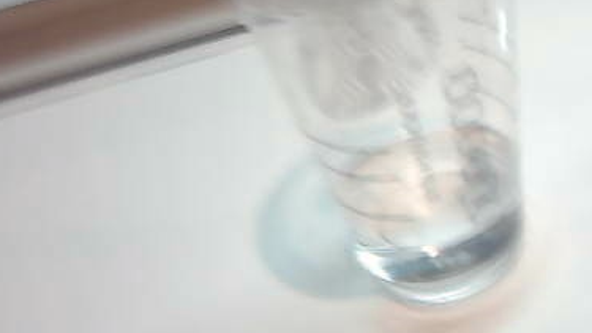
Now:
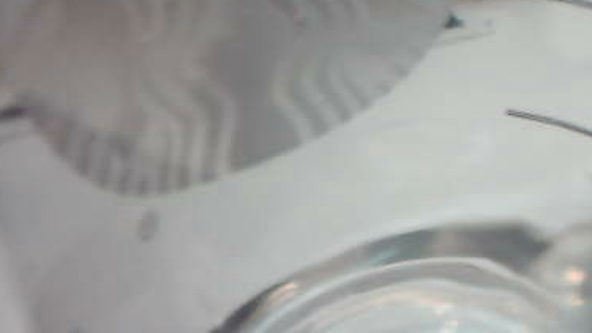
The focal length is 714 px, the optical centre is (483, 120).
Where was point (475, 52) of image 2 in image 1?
out of view
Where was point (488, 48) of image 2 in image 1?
out of view
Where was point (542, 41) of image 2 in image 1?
out of view
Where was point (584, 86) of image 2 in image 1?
out of view
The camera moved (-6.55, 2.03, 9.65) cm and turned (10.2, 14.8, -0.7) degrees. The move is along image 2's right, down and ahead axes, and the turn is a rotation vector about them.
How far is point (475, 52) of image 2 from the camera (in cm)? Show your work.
Same point in image 1: out of view, so can't triangulate
Depth: about 37.4 cm
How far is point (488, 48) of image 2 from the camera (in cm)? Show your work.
Same point in image 1: out of view, so can't triangulate
Depth: about 37.9 cm
